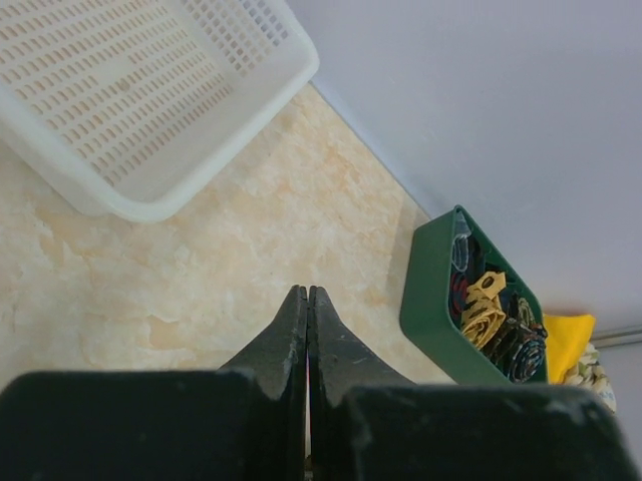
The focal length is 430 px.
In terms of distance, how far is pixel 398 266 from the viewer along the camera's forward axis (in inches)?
26.54

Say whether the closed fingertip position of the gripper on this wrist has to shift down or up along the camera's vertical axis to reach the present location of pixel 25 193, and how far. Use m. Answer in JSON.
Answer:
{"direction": "up", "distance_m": 0.056}

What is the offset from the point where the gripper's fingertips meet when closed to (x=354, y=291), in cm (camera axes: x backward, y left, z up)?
(-42.8, -4.9, -4.8)

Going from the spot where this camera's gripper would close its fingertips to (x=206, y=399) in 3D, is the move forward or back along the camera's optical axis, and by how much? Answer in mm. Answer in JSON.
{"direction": "back", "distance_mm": 117}

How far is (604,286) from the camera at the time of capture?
34.18 inches

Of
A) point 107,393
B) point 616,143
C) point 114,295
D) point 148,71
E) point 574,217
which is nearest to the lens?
point 107,393

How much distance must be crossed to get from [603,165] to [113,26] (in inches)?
27.85

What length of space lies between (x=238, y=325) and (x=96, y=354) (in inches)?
5.35

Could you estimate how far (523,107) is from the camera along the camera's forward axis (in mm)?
651

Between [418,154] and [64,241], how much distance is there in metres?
0.58

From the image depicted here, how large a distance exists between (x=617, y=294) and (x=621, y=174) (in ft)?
0.99

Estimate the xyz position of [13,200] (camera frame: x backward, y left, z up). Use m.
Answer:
(-0.319, 0.234, 0.030)

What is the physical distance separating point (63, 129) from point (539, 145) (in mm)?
653

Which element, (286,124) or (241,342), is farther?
(286,124)

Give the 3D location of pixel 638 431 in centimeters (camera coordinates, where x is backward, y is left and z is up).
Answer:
(-82.4, -59.5, -35.9)

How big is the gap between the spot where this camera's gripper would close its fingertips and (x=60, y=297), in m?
0.26

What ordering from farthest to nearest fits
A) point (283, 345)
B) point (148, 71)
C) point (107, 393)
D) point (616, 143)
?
1. point (616, 143)
2. point (148, 71)
3. point (283, 345)
4. point (107, 393)

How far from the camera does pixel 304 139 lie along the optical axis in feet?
2.00

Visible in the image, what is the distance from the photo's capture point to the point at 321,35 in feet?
2.13

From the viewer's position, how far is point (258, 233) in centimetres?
48.8

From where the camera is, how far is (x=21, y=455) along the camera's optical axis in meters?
0.03

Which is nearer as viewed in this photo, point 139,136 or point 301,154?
point 139,136

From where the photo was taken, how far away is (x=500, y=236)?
84.6cm

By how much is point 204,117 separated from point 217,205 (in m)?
0.10

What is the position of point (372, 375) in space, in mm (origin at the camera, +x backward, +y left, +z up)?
(-79, -9, -25)

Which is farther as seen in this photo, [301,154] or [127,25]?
[301,154]

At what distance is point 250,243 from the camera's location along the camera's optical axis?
0.47 meters
